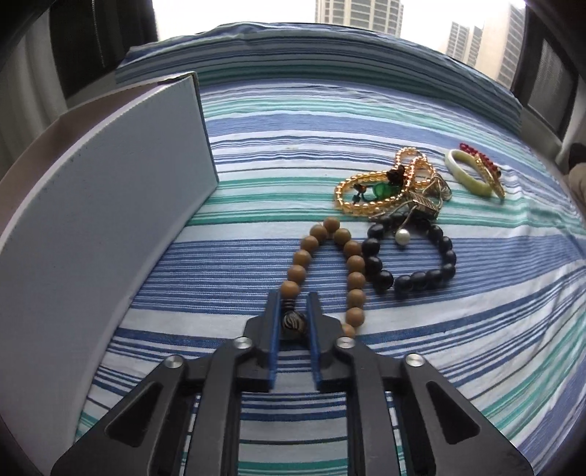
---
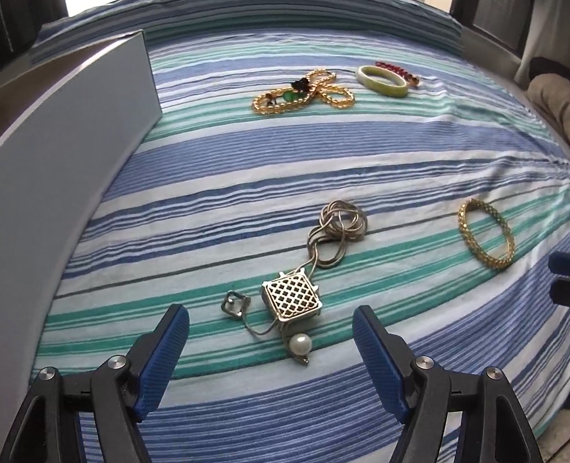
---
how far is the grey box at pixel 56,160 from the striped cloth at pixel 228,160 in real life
0.129 metres

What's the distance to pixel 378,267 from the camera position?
0.155 metres

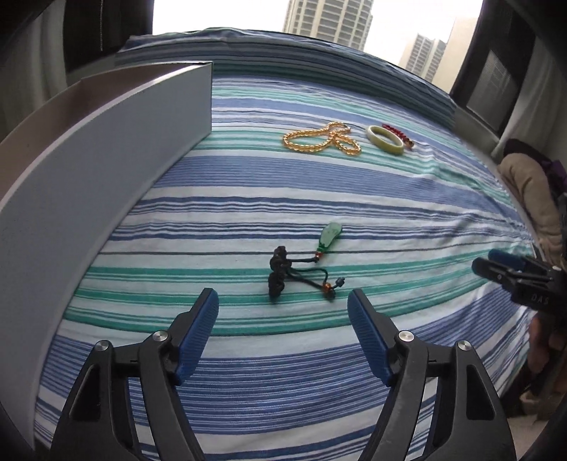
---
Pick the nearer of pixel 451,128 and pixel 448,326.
pixel 448,326

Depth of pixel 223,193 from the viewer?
0.194 metres

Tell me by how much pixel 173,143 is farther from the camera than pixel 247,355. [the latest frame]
0.073 metres

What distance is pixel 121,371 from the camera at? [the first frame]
0.092 metres

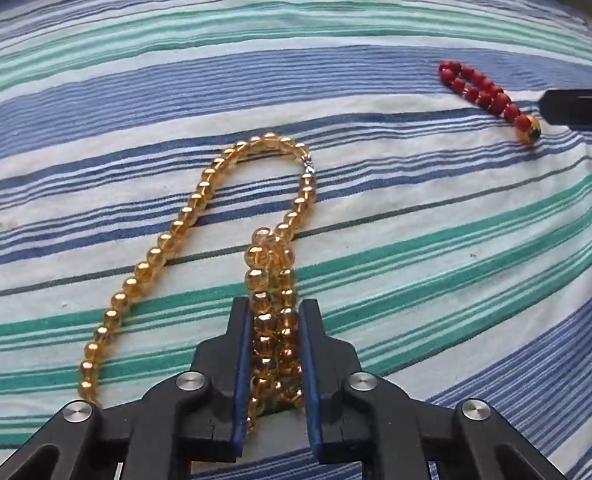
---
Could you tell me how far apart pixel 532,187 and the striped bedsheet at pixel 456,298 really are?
0.095 metres

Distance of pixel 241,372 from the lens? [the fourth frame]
0.081 metres

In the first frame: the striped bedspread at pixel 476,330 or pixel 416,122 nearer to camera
the striped bedspread at pixel 476,330

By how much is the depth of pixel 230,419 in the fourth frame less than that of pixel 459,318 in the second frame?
0.068 metres

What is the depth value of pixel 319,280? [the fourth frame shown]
0.137 metres

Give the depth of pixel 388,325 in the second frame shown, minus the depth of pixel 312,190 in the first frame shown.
-0.041 metres

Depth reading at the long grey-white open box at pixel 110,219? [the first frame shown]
0.090 metres

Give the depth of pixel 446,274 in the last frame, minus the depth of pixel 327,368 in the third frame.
0.026 metres

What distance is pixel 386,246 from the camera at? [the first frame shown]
0.147 metres

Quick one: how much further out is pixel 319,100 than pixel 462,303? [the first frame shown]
0.174 metres

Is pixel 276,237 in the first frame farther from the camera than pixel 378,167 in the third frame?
no

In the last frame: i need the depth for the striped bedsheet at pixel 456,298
0.141 metres

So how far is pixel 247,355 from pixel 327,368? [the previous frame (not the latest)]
0.052 metres

